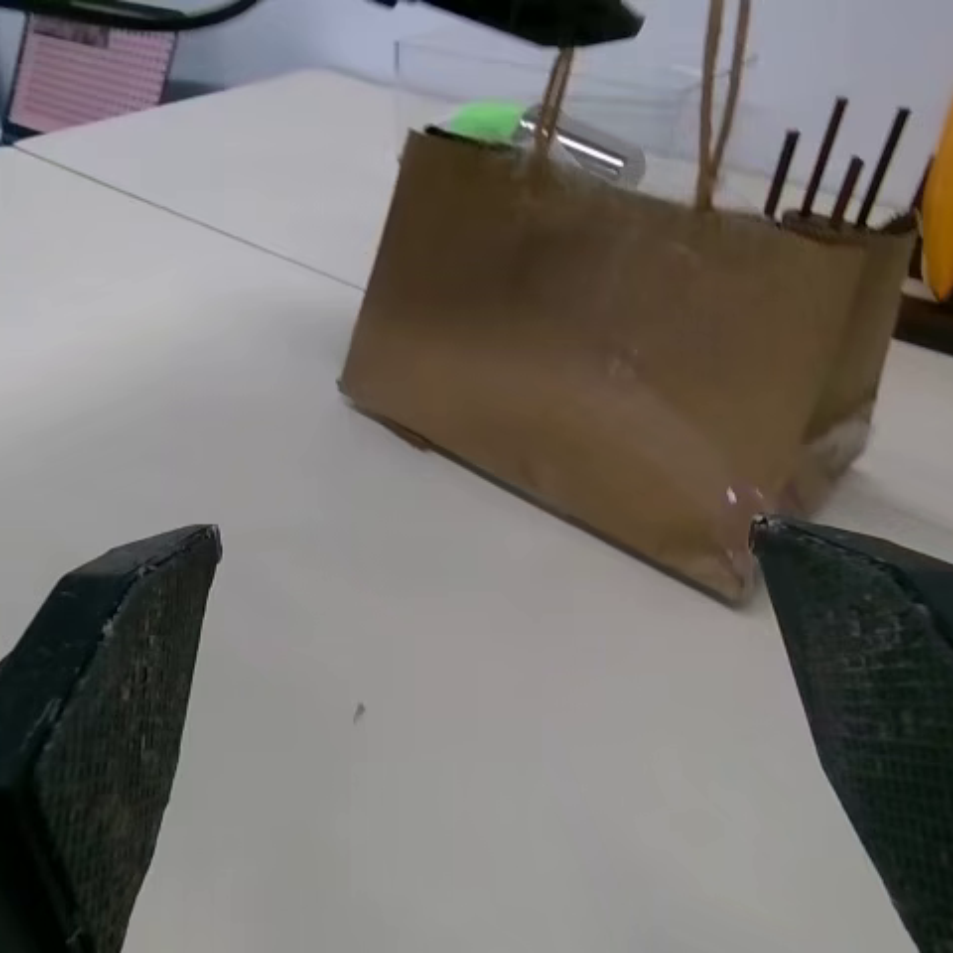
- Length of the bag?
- 20.9 cm
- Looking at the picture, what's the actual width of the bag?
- 12.2 cm
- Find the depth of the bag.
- 27.7 cm
